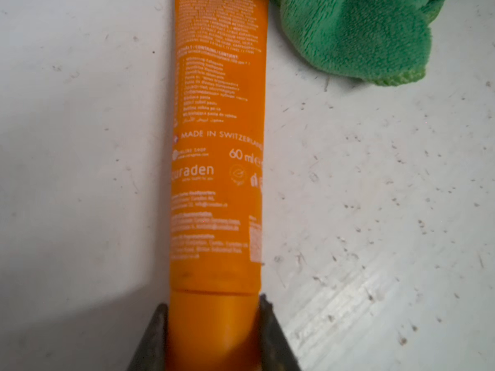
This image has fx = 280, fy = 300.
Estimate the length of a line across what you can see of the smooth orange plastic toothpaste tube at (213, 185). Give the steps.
True span ≈ 3.2 cm
Edge pixels: (171, 185), (261, 187)
Span in pixels = √((261 − 171)² + (187 − 185)²) = 90 px
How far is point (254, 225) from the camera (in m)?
0.093
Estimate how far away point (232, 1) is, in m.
0.126
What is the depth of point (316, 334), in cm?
10.0
